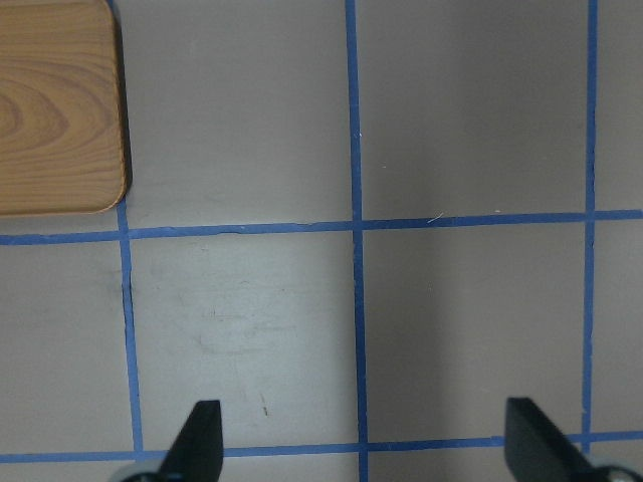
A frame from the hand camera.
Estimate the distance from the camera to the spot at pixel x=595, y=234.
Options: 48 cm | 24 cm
48 cm
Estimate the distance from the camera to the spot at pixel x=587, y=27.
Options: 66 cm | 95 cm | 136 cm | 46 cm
46 cm
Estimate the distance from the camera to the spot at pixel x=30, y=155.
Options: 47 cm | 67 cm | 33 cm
47 cm
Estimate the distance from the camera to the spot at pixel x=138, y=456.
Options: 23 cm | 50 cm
50 cm
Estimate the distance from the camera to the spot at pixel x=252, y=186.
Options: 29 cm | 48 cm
48 cm
